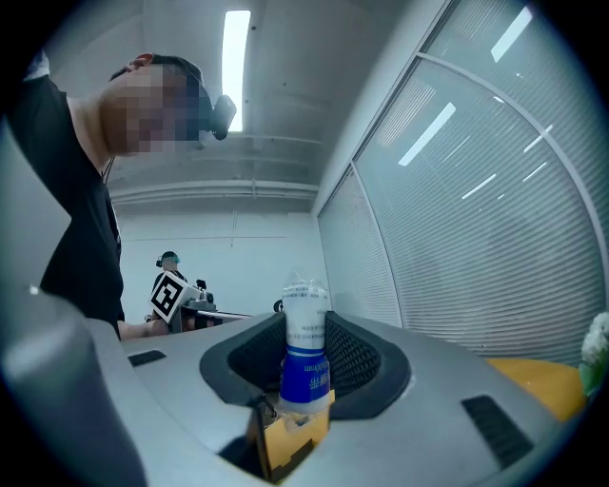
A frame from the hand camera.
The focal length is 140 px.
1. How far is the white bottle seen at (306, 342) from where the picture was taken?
about 0.3ft
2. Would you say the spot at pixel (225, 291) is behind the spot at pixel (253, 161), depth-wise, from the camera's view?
no
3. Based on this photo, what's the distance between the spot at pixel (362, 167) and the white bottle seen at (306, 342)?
about 4.7ft
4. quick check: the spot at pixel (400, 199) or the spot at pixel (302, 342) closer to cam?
the spot at pixel (302, 342)
